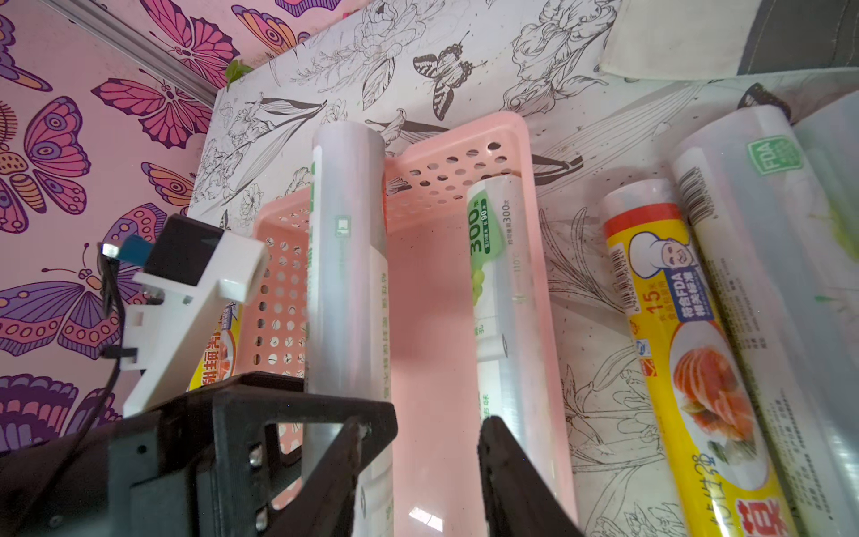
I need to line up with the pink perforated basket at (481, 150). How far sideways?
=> 4 cm to the right or so.
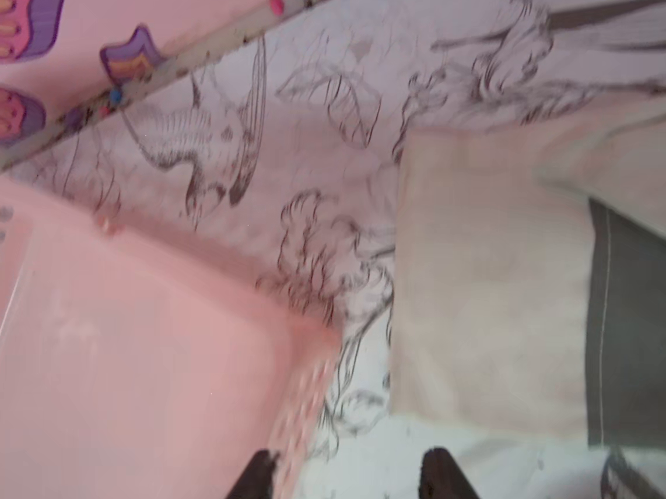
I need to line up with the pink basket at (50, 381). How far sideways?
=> 20 cm to the left or so.
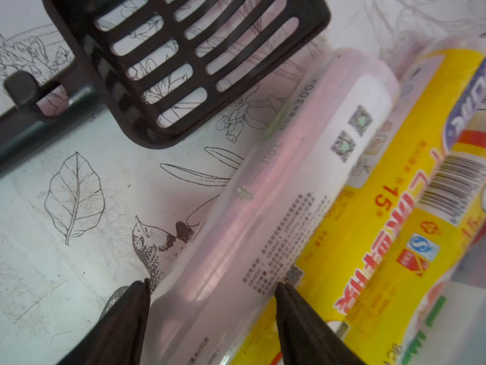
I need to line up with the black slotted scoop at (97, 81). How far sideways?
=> 6 cm to the left or so.
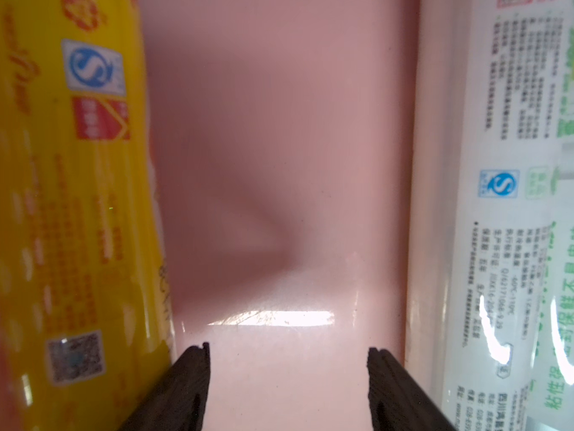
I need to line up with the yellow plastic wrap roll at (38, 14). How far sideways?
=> 5 cm to the left or so.
